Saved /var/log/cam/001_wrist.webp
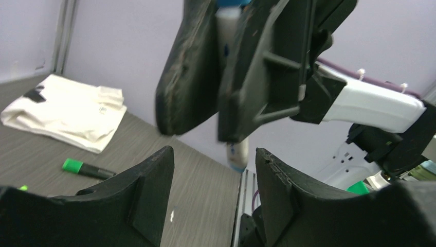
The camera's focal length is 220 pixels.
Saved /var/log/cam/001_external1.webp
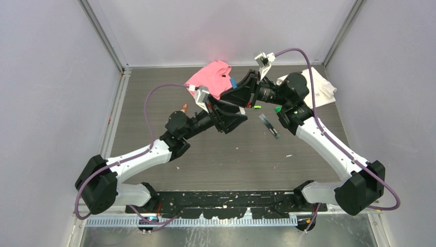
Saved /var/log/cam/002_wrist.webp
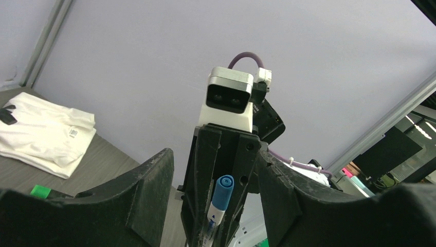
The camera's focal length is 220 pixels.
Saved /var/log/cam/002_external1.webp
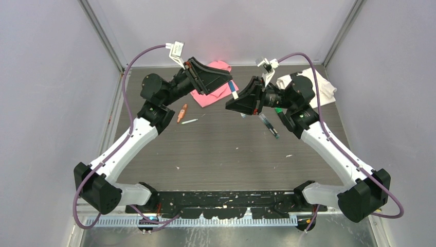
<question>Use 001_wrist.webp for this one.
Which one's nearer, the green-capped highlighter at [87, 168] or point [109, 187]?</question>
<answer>point [109, 187]</answer>
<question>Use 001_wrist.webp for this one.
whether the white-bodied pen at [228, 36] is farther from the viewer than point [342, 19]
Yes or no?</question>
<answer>no</answer>
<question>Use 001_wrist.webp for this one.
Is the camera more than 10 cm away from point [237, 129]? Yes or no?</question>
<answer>no</answer>
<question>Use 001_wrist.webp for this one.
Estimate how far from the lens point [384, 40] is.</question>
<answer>56.8 cm</answer>
